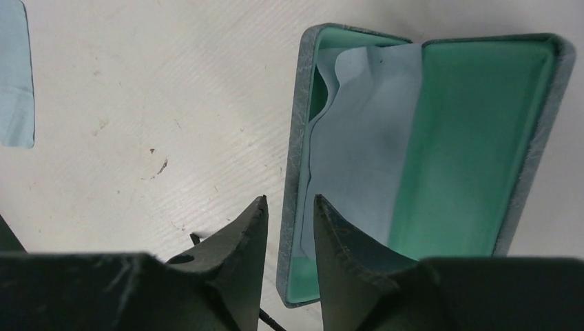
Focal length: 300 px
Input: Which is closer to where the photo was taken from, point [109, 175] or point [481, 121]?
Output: point [481, 121]
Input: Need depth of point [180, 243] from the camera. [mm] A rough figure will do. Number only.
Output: 265
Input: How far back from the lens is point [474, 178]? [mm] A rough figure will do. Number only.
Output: 148
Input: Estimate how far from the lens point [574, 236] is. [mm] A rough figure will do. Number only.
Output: 172
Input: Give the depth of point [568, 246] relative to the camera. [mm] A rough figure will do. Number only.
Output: 174
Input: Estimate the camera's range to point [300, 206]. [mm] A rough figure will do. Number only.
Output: 164
